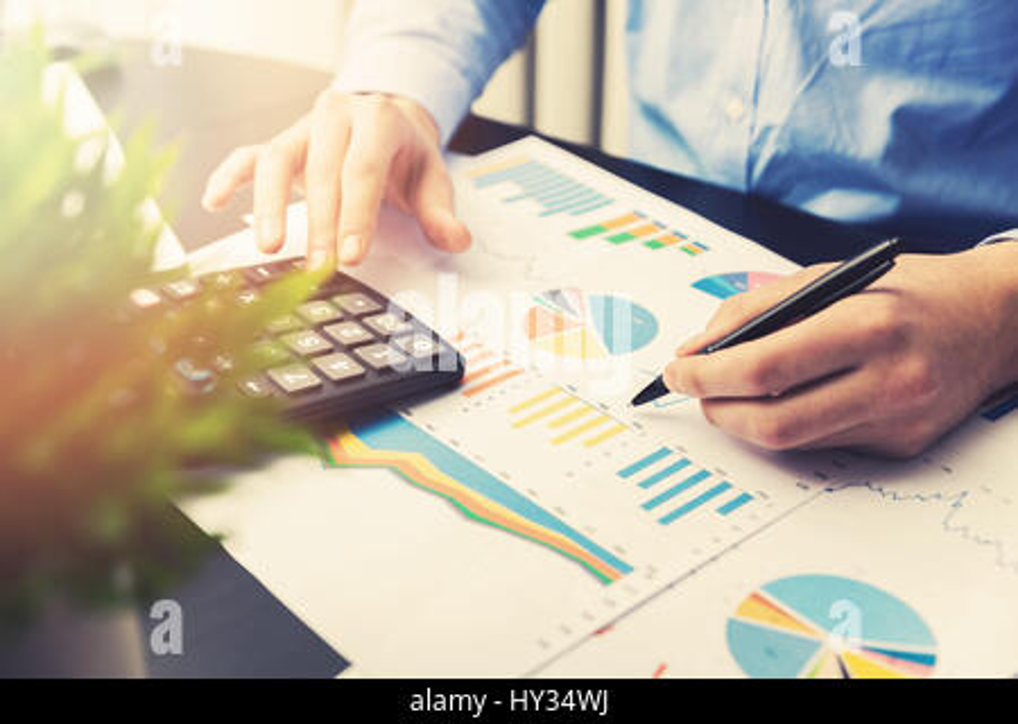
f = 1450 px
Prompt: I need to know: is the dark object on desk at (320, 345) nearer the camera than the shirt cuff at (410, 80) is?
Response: Yes

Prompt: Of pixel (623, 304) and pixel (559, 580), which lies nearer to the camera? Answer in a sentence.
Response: Pixel (559, 580) is closer.

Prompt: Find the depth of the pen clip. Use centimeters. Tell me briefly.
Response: Looks like 60.5 cm.

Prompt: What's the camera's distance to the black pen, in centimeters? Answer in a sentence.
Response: The camera is 59.7 cm from the black pen.

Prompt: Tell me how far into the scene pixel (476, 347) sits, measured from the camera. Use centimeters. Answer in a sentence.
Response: The depth is 66.6 cm.

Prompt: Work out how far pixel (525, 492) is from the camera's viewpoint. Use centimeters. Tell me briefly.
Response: Roughly 57.1 cm from the viewpoint.

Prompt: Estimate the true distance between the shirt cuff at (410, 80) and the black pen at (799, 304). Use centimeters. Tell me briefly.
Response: Looks like 35.6 cm.

